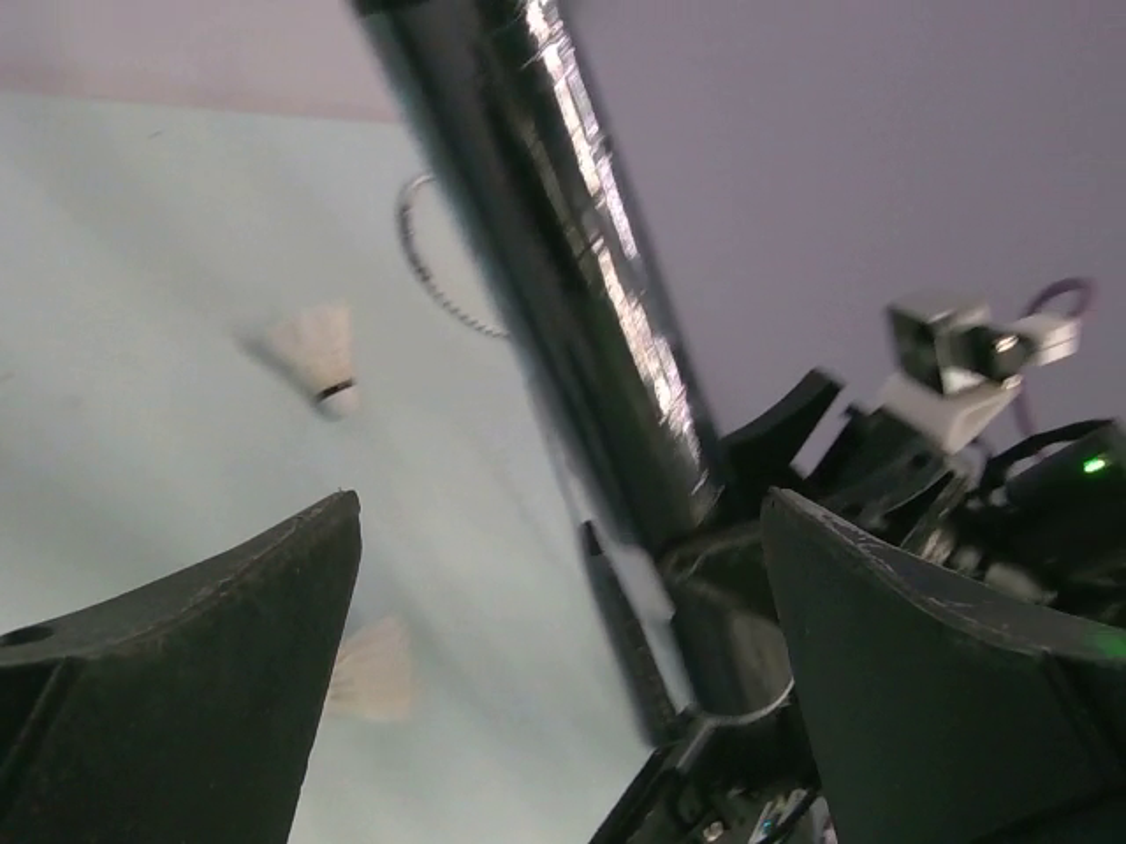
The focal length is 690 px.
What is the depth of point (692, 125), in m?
0.787
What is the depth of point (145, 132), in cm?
57.8
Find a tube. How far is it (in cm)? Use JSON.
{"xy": [486, 78], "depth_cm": 20.5}
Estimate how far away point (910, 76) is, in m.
0.653
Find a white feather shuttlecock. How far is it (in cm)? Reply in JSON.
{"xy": [310, 343], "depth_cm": 51.6}
